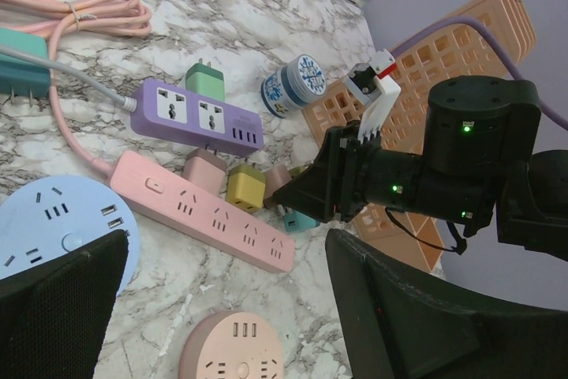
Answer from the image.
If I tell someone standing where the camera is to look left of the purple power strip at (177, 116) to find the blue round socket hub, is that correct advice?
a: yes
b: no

a

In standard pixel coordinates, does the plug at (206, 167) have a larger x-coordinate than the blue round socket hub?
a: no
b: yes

b

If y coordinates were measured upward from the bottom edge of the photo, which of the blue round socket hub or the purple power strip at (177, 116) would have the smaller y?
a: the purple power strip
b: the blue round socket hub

b

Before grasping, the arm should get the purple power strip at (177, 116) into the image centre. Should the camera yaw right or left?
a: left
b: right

a

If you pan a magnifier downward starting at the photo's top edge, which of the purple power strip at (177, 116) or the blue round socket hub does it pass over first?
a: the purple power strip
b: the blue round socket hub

a

